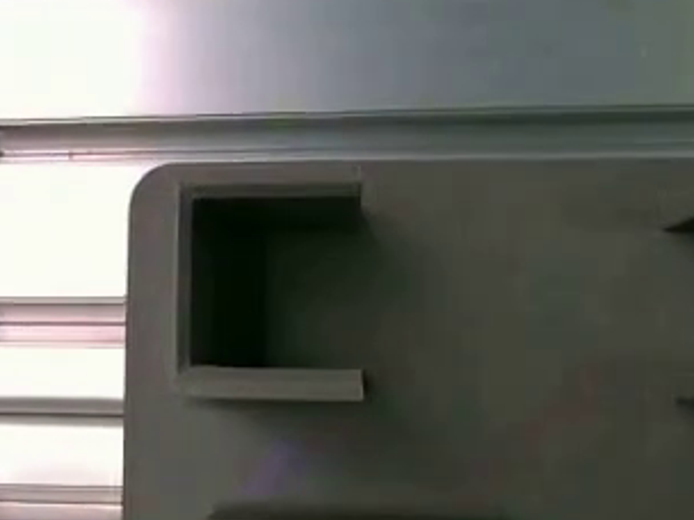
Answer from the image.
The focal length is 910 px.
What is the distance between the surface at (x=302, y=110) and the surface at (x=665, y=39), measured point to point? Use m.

About 0.078 m.

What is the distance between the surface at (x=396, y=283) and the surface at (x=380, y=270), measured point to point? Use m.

About 0.004 m.

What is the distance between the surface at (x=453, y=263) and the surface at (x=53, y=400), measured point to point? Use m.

About 0.086 m.

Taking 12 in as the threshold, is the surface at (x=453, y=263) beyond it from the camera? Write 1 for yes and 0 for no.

0

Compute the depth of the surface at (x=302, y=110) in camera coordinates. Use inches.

About 7.5 in.

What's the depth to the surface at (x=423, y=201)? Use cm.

About 17.0 cm.

